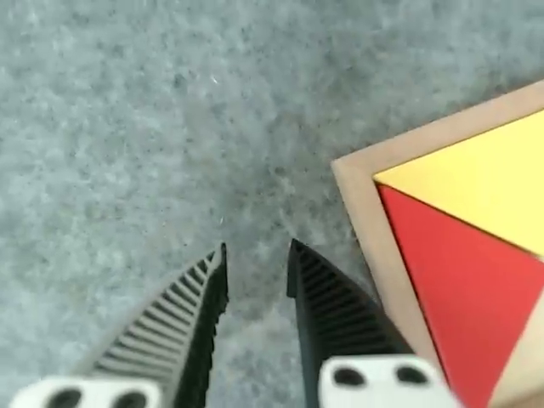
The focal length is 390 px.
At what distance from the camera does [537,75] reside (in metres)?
0.140

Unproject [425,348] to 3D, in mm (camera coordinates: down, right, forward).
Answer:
(51, 55, 132)

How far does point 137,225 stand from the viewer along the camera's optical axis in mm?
131

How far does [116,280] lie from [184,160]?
47 millimetres

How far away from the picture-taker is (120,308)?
0.433ft

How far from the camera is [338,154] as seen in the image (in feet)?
0.444

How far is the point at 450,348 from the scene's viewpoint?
5.22 inches

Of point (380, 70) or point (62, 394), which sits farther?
point (380, 70)

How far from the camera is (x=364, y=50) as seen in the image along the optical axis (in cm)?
13.5

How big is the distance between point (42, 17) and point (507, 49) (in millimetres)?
161

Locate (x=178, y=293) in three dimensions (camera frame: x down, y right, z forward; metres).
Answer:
(0.024, -0.022, 0.099)

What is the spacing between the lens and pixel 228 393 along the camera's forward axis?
0.136 metres

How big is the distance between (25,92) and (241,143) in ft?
0.239

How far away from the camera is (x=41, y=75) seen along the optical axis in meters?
0.127

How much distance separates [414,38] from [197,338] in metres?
0.121

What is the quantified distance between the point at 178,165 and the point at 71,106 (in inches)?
1.56

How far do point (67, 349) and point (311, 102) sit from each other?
0.119 m

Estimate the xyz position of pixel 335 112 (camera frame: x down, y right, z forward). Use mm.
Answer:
(-30, 25, 135)

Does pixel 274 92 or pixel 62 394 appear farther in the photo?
pixel 274 92

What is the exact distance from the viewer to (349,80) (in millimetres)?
135
